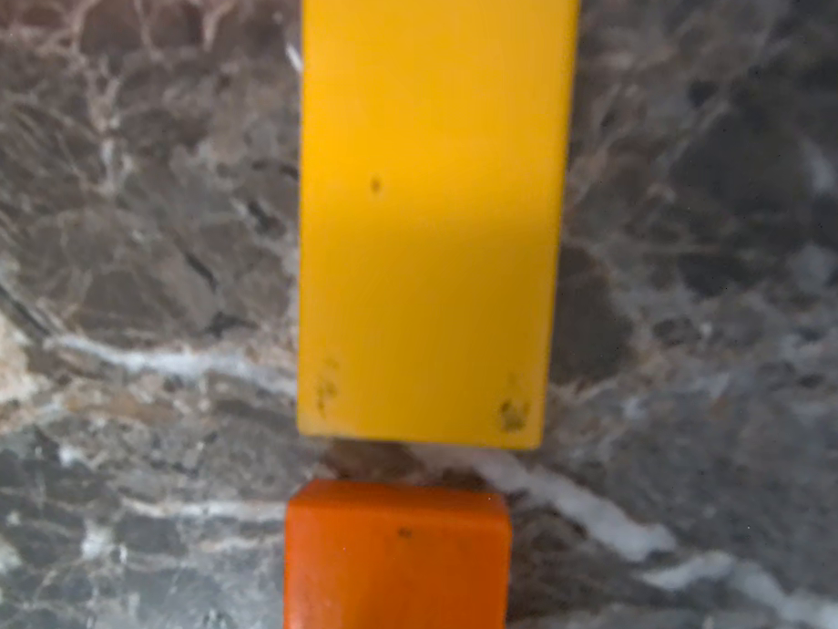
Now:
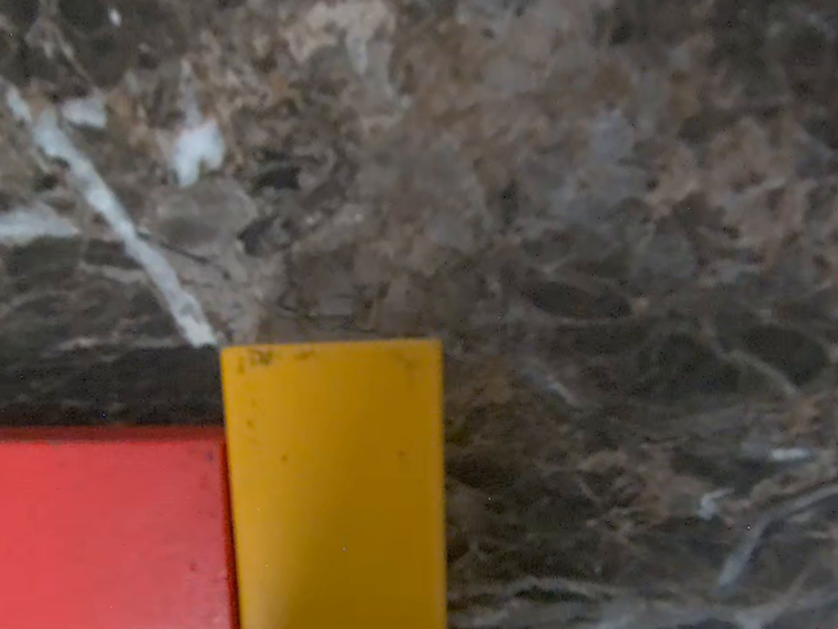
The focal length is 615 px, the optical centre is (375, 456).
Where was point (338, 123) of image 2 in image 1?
out of view
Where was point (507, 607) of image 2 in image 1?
out of view
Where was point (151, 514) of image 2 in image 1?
out of view
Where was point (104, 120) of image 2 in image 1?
out of view
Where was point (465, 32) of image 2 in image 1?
out of view
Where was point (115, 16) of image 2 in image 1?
out of view
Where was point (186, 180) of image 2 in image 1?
out of view
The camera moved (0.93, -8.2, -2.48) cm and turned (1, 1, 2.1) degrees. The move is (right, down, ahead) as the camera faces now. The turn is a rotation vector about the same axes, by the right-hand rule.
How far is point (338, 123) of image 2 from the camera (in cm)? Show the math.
Match in image 1: out of view, so can't triangulate
Depth by eye ≈ 8.9 cm
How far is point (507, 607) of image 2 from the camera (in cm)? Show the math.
Match in image 1: out of view, so can't triangulate
Depth by eye ≈ 9.8 cm
